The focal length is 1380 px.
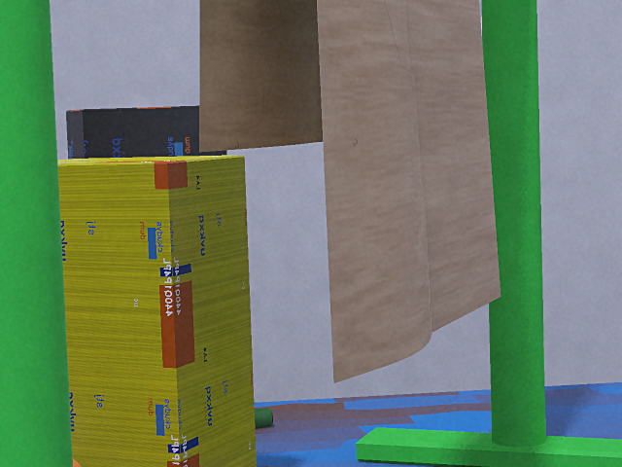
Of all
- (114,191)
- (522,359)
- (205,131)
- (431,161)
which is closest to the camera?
(205,131)

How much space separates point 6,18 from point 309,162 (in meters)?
2.869

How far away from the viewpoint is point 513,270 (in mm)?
663

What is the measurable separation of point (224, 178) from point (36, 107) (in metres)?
0.337

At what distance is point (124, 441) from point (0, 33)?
0.342 m

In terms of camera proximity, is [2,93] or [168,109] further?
[168,109]

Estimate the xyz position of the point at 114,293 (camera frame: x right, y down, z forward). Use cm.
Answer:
(-7.9, 2.4, 55.4)

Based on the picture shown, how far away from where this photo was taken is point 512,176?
659 millimetres

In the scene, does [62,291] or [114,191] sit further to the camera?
[114,191]

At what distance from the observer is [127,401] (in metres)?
0.556

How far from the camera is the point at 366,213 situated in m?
0.394

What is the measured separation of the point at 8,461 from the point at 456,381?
287.4 cm

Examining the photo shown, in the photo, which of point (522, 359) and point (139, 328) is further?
point (522, 359)

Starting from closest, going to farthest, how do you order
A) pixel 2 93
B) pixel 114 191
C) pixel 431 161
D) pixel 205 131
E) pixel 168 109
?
pixel 2 93
pixel 205 131
pixel 431 161
pixel 114 191
pixel 168 109

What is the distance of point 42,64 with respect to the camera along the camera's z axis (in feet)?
0.806

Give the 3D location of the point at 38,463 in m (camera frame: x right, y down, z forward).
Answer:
(-0.049, 0.041, 0.247)

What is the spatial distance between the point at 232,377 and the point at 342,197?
0.221m

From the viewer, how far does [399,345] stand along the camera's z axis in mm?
409

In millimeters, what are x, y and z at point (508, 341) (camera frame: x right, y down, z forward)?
(95, 52, 667)

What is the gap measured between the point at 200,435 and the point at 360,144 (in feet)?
0.691

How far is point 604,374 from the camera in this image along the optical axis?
300.7 cm

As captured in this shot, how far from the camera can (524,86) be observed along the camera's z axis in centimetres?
65.6

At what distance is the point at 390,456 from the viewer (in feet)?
2.269
